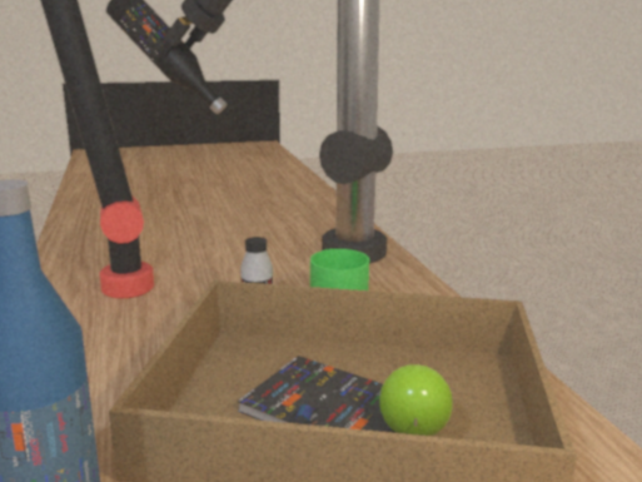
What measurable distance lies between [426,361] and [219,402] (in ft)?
0.853

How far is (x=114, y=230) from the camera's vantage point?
0.941m

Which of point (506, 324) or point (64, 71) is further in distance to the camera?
point (64, 71)

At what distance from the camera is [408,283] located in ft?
3.406

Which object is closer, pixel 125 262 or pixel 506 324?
pixel 506 324

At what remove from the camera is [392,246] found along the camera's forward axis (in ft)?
3.957

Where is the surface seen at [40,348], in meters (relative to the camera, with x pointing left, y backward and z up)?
(0.191, -0.441, -0.073)

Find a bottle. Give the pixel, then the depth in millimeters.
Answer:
[154, 39], 1268 millimeters

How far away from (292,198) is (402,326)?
2.423 feet

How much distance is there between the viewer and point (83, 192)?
61.06 inches

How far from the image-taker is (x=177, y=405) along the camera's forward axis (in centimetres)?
71.0

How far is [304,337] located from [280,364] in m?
0.072

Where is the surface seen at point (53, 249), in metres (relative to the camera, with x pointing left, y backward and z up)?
(0.489, -1.175, -0.016)

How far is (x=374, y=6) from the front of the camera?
1.003 metres

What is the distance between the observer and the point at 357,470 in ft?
1.823

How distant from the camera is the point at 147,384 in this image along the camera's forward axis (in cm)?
63.7

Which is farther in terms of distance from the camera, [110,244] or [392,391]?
[110,244]

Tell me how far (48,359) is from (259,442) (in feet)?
0.661
